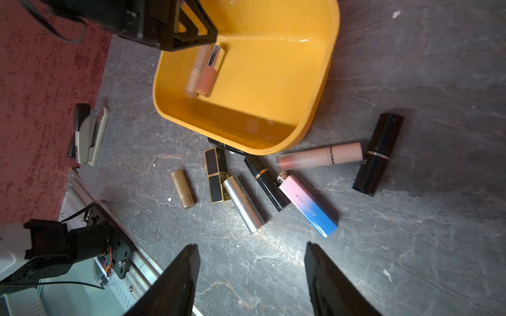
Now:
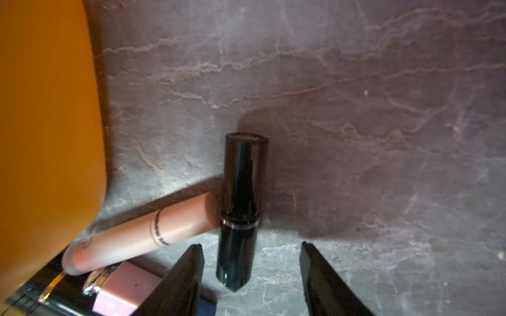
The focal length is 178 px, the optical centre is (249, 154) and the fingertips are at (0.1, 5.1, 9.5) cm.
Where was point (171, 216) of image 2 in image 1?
[340, 147]
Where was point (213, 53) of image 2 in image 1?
[379, 83]
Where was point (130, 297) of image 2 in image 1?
[299, 187]
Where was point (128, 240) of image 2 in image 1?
[312, 155]
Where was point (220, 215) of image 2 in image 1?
[368, 151]
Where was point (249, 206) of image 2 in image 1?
[388, 145]
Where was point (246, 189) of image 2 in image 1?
[389, 136]
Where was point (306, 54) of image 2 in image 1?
[433, 86]
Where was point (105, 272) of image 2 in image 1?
[286, 174]
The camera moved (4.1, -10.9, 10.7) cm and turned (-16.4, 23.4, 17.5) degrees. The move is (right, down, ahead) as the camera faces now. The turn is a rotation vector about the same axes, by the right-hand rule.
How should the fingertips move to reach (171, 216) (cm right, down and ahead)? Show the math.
Same point in image 1: (340, 147)
Lens distortion: small
Corrected for the turn = (340, 147) rotated by (16.4, -23.4, -17.5) degrees = (251, 82)
Parallax in y = 82 − 216 = -134 px
Pixels from centre = 82 − 154 = -72 px
Depth = (focal length × move down − pixels from centre × move ahead) / parallax = (178 × (-10.9) − (-72) × 10.7) / (-134) = (-1940.2 − (-770.4)) / (-134) = -1169.8 / (-134) = 8.7 cm
Right of the camera = (x − centre x) × depth / focal length = (171 − 249) × 8.7 / 178 = -3.8 cm
Down from the camera = (y − centre y) × depth / focal length = (216 − 154) × 8.7 / 178 = 3.0 cm
Offset = (right, down, depth) − fingertips = (-3.8, 3.0, 8.7) − (0.1, 5.1, 9.5) = (-3.9, -2.1, -0.8) cm
Between the fingers? no
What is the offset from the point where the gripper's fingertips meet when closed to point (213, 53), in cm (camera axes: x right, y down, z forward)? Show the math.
Same point in image 1: (379, 83)
Lens distortion: small
Corrected for the turn = (379, 83) rotated by (16.4, -23.4, -17.5) degrees = (270, 7)
Parallax in x = 270 − 213 = 57 px
Pixels from centre = 270 − 249 = 21 px
Depth = (focal length × move right − pixels from centre × move ahead) / parallax = (178 × 4.1 − 21 × 10.7) / 57 = (729.8 − 224.7) / 57 = 505.1 / 57 = 8.9 cm
Right of the camera ≈ -1.8 cm
Down from the camera ≈ -4.7 cm
Offset = (right, down, depth) − fingertips = (-1.8, -4.7, 8.9) − (0.1, 5.1, 9.5) = (-1.9, -9.8, -0.6) cm
Between the fingers? no
